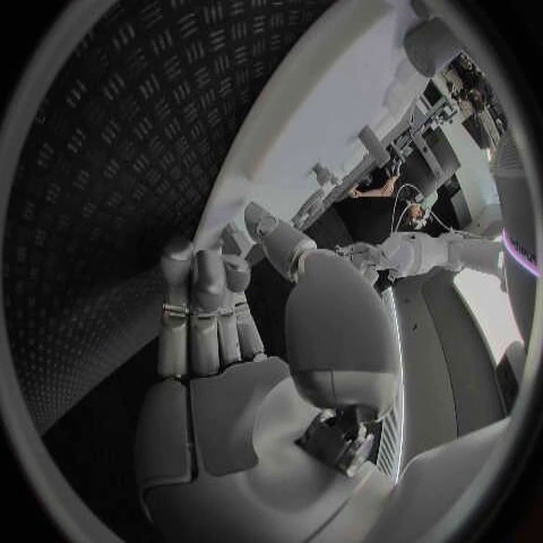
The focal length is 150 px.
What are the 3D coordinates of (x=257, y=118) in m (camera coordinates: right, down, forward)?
(-0.005, -0.058, 0.058)

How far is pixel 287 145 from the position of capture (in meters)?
0.069

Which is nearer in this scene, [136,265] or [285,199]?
[136,265]

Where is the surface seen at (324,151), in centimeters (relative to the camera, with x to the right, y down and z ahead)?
(4.4, -7.5, 10.0)

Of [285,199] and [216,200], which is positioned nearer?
[216,200]

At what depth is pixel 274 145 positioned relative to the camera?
0.207 feet

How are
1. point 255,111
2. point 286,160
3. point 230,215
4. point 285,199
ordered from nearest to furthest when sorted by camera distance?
point 255,111
point 286,160
point 230,215
point 285,199

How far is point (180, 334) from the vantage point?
78 millimetres

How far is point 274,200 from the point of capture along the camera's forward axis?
0.486ft

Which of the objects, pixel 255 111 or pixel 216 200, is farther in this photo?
pixel 216 200

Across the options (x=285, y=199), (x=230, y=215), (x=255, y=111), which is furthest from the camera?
(x=285, y=199)

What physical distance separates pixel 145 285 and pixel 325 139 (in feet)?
0.548

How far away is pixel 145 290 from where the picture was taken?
110 mm

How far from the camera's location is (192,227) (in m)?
0.105

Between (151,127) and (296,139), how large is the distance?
0.223ft

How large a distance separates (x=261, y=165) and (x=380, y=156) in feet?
0.408

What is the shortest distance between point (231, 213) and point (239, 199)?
12 mm

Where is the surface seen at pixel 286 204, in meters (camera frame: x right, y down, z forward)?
(0.025, -0.069, 0.188)

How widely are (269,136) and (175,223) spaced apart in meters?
0.071

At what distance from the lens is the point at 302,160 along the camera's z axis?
0.092 metres

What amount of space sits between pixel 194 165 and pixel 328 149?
0.102 metres

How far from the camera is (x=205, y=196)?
3.54 inches

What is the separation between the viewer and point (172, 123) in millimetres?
41
